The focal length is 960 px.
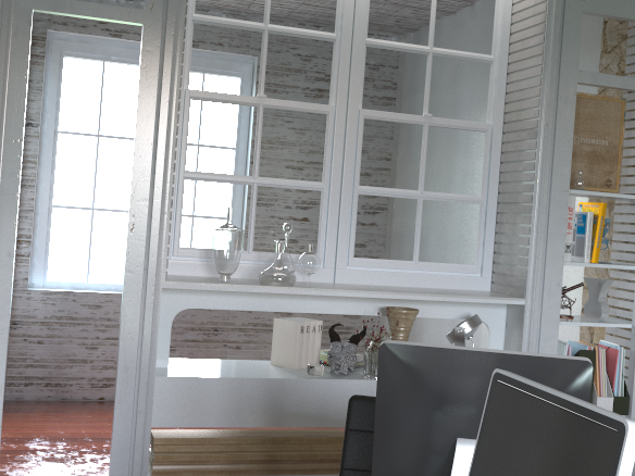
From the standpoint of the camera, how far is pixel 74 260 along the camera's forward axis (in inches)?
288

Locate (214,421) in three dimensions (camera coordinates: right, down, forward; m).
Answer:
(-0.38, 0.69, 3.66)

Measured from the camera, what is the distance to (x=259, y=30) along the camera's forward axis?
3996 millimetres

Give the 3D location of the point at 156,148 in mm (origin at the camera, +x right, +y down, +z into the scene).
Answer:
(-583, -326, 3545)

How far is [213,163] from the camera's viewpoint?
3.97 metres

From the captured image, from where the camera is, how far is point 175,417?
3.62 meters

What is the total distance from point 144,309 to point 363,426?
0.96 m

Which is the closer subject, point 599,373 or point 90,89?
point 599,373

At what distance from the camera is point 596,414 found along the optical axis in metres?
1.52

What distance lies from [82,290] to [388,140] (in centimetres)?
381

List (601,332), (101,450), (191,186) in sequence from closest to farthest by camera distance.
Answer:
1. (191,186)
2. (601,332)
3. (101,450)

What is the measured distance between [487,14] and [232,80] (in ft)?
3.93

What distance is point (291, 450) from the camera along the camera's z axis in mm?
3742

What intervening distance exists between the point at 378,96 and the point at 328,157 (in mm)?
354

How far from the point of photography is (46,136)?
7197mm

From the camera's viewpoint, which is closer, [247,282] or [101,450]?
[247,282]

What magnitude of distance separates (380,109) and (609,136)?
1.03 meters

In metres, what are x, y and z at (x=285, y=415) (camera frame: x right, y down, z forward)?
(-0.12, 0.68, 3.73)

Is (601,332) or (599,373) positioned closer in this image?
(599,373)

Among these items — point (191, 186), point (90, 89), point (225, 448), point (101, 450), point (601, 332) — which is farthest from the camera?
point (90, 89)

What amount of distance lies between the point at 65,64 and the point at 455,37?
391 cm

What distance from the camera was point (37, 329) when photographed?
23.4 feet

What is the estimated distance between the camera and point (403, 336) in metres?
3.90
